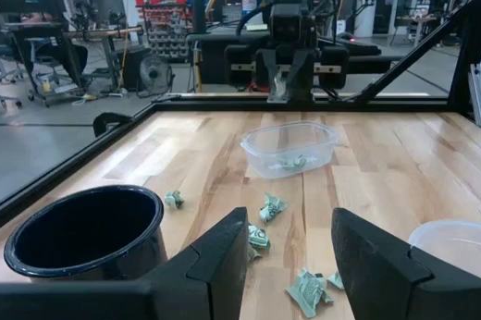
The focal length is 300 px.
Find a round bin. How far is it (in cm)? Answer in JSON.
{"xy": [89, 239], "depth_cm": 27.0}
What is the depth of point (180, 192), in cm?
44.7
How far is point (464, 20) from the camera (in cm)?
62.7
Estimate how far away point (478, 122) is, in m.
0.64
